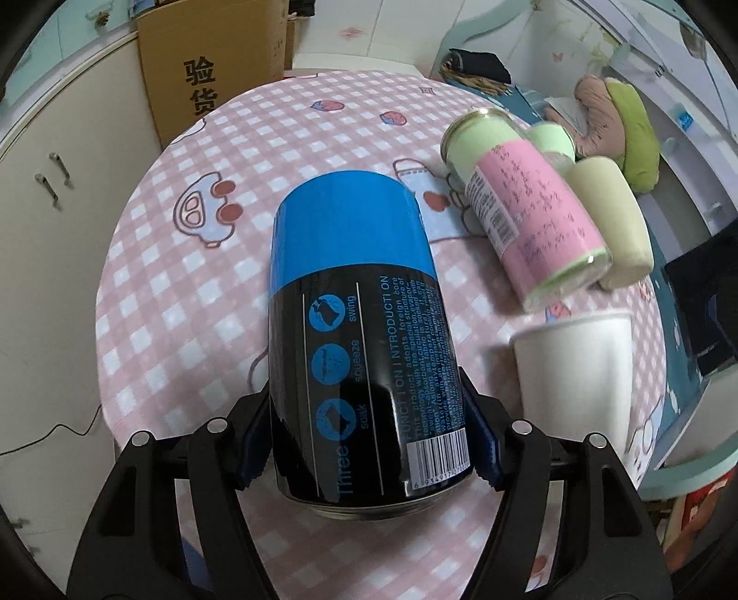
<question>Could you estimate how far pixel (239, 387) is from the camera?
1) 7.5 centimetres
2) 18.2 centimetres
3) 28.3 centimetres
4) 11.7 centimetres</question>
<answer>4)</answer>
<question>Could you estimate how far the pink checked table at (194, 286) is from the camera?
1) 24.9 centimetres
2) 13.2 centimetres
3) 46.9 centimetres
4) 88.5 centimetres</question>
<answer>2)</answer>
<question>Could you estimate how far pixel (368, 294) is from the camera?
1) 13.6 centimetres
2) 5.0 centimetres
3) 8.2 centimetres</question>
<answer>3)</answer>
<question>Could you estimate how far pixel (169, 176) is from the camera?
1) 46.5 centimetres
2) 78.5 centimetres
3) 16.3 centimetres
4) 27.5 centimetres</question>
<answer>3)</answer>
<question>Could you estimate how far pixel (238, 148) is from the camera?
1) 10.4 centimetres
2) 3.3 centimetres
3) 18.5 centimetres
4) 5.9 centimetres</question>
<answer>3)</answer>
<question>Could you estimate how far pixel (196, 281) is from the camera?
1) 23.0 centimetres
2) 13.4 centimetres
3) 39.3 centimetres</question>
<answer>2)</answer>
